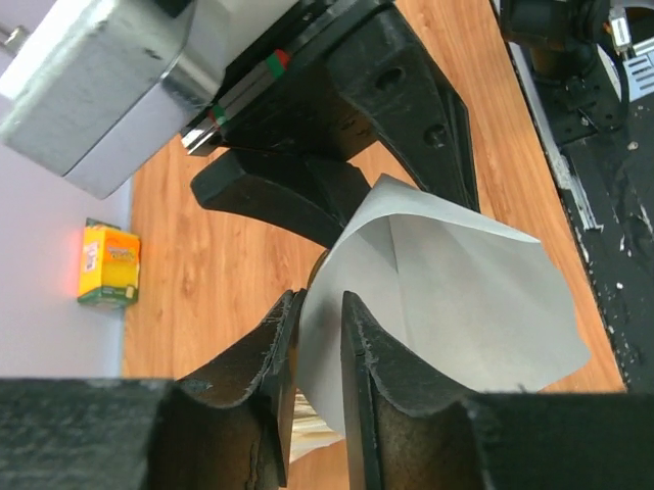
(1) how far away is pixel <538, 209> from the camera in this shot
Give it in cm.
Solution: 49.2 cm
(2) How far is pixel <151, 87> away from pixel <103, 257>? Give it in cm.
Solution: 74.5 cm
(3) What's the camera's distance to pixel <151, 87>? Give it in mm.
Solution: 79 mm
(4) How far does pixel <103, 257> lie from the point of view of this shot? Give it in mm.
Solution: 737 mm
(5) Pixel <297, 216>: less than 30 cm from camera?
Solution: Yes
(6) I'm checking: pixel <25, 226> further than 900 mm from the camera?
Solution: No
